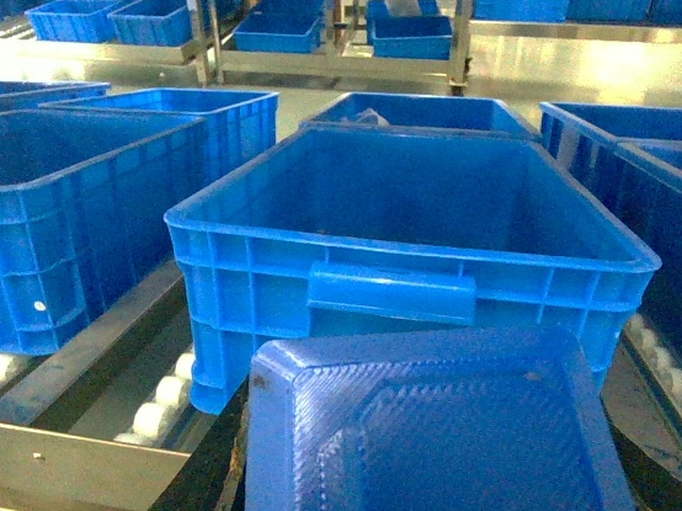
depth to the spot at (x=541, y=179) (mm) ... 562
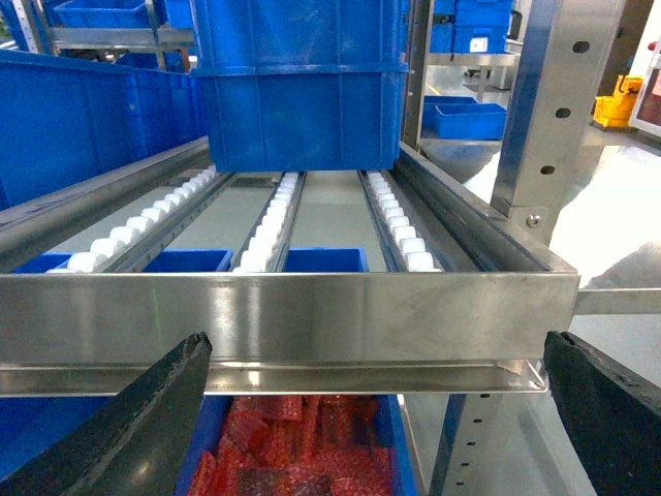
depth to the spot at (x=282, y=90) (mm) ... 658
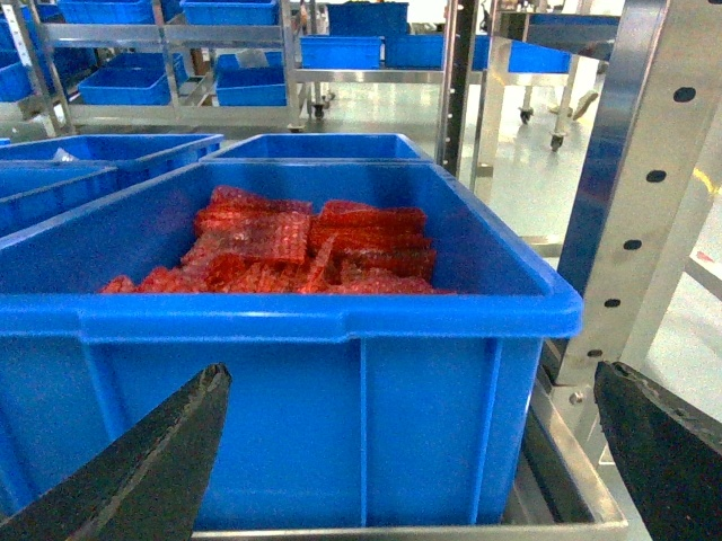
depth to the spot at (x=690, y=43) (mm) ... 249
